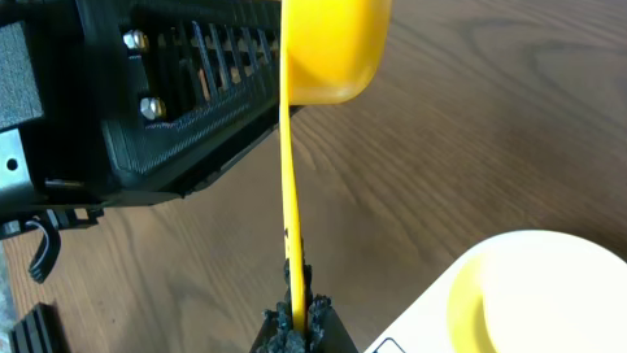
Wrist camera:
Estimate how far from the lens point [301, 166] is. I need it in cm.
around 51.1 centimetres
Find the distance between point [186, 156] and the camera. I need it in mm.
around 125 millimetres
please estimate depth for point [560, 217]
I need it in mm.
around 372 millimetres
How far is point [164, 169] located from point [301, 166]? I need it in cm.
around 38.8 centimetres
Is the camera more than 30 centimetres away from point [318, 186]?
yes
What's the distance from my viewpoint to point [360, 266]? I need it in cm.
around 41.8 centimetres
